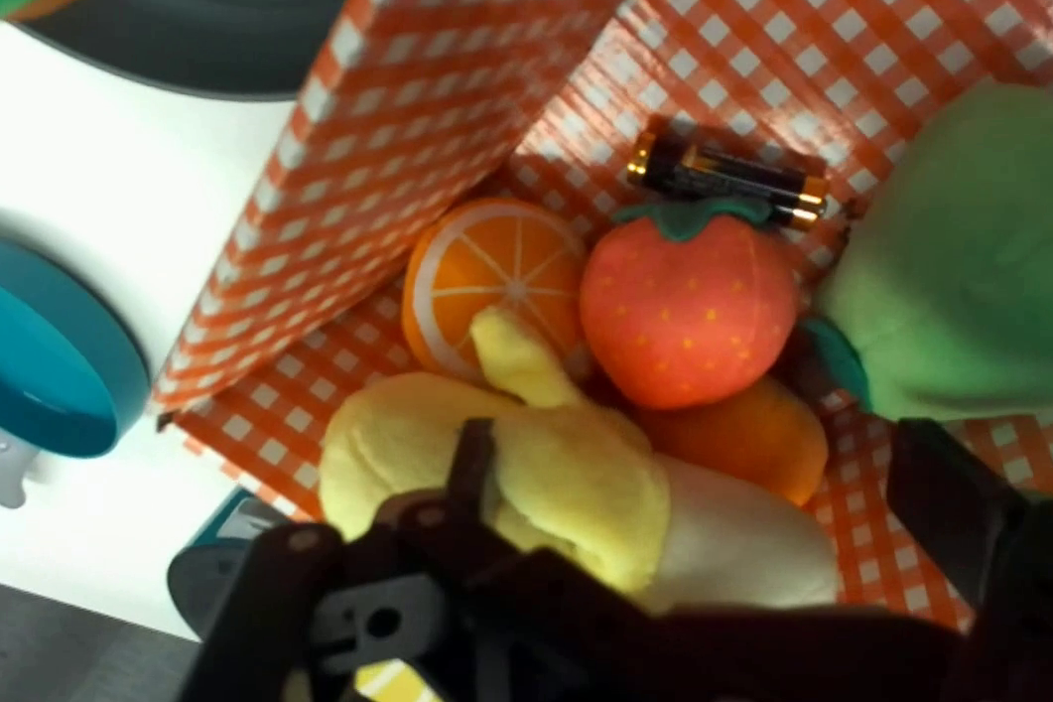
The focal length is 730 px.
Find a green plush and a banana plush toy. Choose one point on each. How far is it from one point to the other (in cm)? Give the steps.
Green plush: pixel (999, 297), depth ~ 14.6 cm
Banana plush toy: pixel (678, 533), depth ~ 15.5 cm
Difference in the image plane ~ 8.0 cm
Depth difference = 15.5 - 14.6 = 0.9 cm
Distance = sqrt(difference in the image plane**2 + depth difference**2) = sqrt(8.0**2 + 0.9**2) = 8.1 cm
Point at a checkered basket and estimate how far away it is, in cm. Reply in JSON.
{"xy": [483, 93], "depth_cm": 15.0}
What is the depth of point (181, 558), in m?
0.25
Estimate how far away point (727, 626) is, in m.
0.09
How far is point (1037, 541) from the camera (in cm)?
10.6
